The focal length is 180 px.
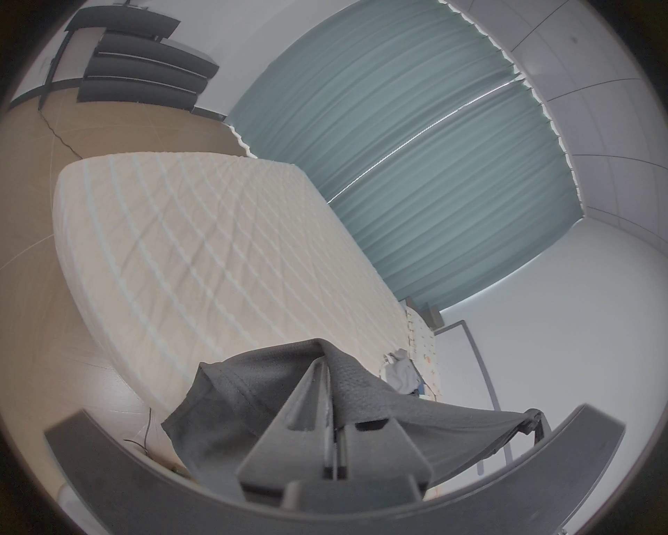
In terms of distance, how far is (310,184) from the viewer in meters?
1.358

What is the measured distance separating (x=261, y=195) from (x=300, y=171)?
2.458 ft

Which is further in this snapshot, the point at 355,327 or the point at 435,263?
the point at 435,263

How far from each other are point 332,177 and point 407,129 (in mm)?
820

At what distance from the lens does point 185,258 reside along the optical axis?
0.342 metres

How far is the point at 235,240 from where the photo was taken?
496 millimetres

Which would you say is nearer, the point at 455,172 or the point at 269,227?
the point at 269,227

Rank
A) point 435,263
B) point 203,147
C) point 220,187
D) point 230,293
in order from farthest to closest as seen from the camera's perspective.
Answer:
point 435,263
point 203,147
point 220,187
point 230,293

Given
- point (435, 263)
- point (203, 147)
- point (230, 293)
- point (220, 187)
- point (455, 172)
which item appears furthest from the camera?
point (435, 263)

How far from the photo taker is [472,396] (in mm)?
872

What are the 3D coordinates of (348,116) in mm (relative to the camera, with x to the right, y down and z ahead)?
(138, -1376, 1348)

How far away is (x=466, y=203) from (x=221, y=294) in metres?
1.913

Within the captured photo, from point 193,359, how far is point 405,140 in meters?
1.886

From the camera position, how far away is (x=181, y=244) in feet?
1.132

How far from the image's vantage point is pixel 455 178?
132.8 centimetres

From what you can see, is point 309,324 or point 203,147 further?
point 203,147

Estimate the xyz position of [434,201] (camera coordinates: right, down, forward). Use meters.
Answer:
(0.929, -0.598, 1.467)

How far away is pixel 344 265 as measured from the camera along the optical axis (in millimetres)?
1049

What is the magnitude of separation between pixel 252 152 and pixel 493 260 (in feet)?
9.396

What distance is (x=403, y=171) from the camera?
4.720ft

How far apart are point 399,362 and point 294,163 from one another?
6.157 feet

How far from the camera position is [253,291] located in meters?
0.461

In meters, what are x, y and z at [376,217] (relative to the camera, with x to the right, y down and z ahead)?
(0.415, -0.472, 1.674)
